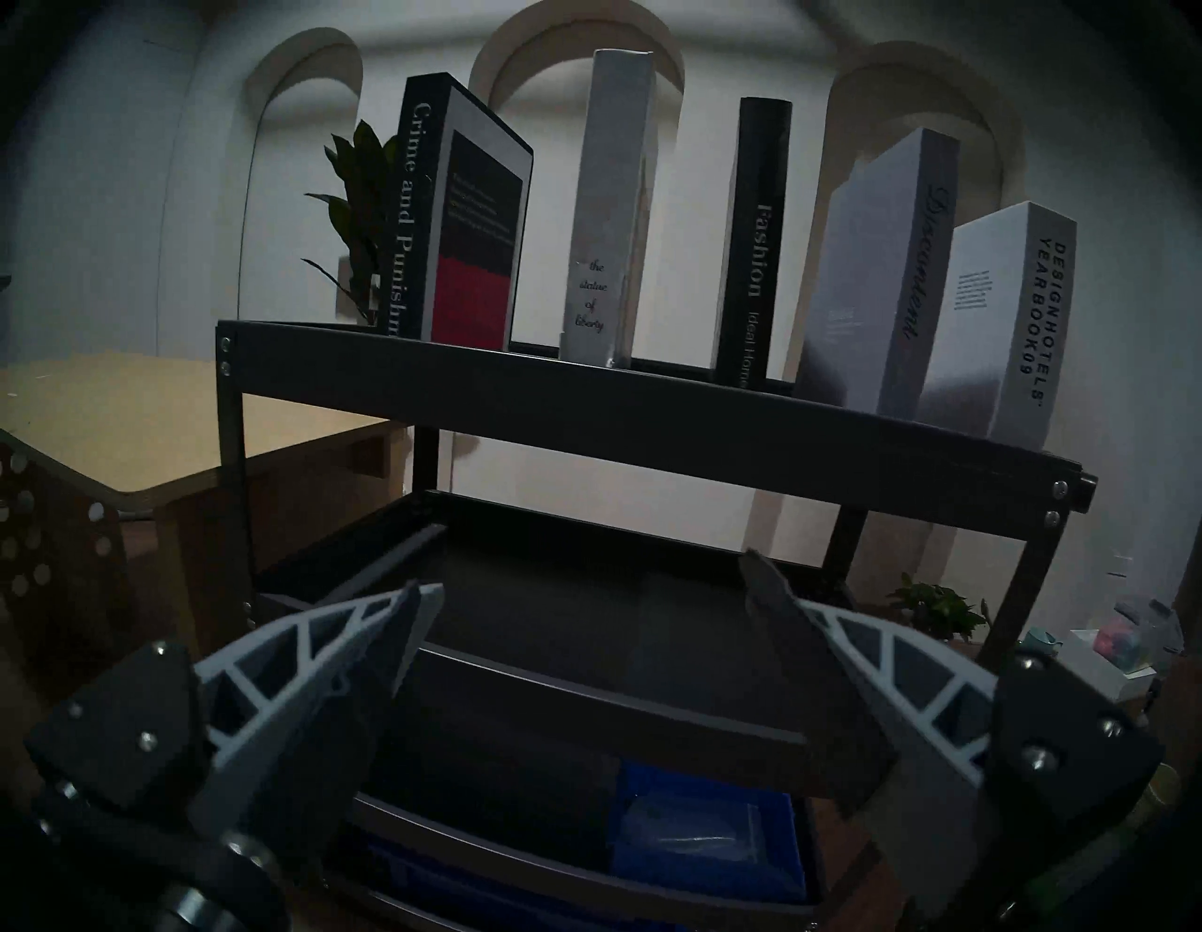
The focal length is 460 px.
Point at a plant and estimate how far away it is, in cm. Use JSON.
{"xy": [941, 613], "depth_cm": 139.2}
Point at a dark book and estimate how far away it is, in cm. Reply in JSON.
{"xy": [761, 163], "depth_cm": 27.2}
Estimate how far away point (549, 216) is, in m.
1.75
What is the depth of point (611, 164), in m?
0.28
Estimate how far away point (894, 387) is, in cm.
27.0
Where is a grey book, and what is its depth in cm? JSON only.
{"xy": [886, 241], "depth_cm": 27.4}
